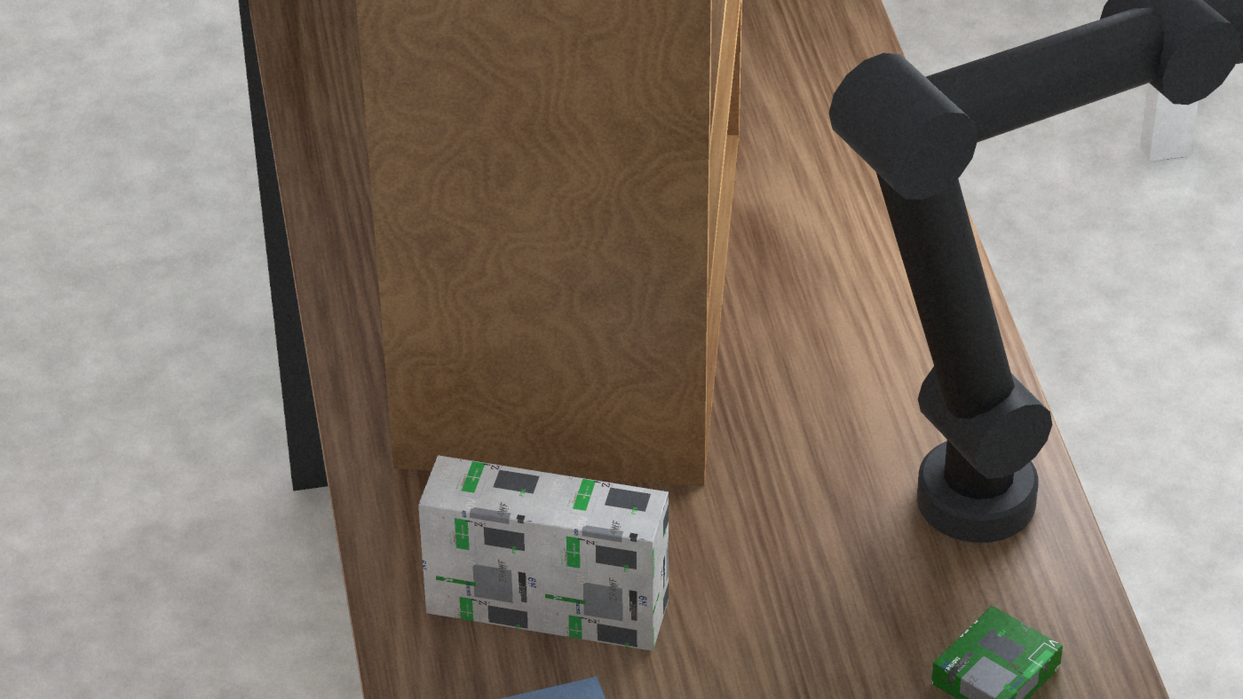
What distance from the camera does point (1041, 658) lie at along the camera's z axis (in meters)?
2.599

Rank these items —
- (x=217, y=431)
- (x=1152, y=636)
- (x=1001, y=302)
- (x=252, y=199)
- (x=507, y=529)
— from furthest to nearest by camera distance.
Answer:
(x=252, y=199) > (x=217, y=431) > (x=1152, y=636) > (x=1001, y=302) > (x=507, y=529)

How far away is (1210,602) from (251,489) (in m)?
1.149

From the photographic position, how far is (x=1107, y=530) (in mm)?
3783

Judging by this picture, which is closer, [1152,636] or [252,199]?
[1152,636]

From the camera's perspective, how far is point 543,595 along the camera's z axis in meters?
2.629

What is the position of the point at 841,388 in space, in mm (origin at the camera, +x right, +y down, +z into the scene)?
(199, 36, 2877)

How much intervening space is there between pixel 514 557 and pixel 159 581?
122.2 centimetres

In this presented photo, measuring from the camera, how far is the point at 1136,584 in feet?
12.200

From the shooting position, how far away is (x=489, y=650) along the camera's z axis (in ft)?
8.684

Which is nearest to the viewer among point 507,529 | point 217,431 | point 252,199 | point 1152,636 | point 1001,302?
point 507,529

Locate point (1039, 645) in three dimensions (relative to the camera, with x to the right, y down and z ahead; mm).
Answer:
(343, 243, 2609)

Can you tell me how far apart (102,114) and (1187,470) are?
1.571 meters

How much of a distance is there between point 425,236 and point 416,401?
190mm

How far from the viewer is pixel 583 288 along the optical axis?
2.643 m

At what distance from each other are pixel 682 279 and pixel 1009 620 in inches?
15.37

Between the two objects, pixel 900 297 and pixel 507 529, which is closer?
pixel 507 529

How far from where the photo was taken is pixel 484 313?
267.2 cm

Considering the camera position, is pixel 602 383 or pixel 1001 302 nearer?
pixel 602 383

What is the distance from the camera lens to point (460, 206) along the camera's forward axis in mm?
2594

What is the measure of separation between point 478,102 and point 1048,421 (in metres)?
0.559

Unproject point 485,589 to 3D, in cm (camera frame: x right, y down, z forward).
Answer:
(-11.3, 19.9, 264.0)

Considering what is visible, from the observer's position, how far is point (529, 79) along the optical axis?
8.199ft
